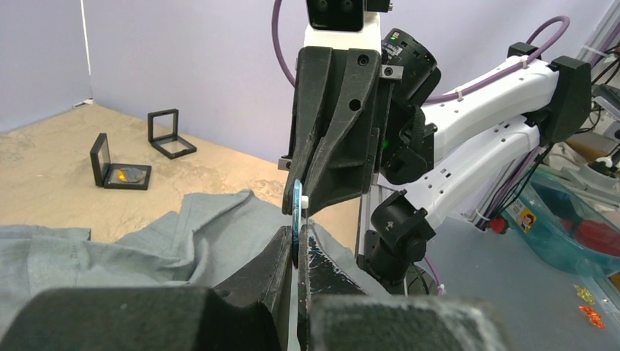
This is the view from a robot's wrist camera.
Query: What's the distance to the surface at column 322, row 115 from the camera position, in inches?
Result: 7.9 in.
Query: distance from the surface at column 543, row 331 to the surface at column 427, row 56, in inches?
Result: 20.8 in.
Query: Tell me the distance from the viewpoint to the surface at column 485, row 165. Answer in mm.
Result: 435 mm.
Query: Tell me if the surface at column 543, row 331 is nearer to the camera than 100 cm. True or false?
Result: True.
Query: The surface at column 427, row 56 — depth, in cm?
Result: 28.2 cm.
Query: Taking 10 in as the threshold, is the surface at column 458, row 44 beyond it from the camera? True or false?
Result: True.
